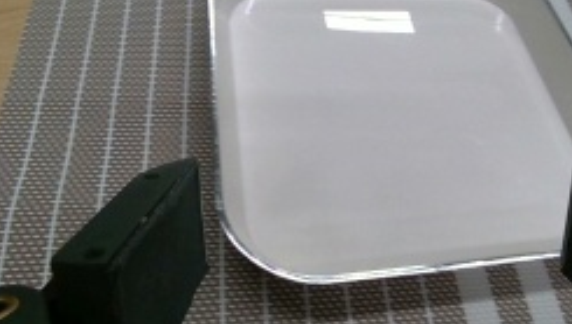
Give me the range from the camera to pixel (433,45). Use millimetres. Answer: ~223 mm.
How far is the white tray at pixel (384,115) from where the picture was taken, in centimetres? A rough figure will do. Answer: ~20 cm.
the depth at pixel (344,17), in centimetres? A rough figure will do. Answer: ~23 cm.
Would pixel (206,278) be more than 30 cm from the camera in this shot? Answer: Nope.
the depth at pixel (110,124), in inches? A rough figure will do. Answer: ~7 in.
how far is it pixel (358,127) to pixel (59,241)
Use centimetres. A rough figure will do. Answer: ~11 cm.
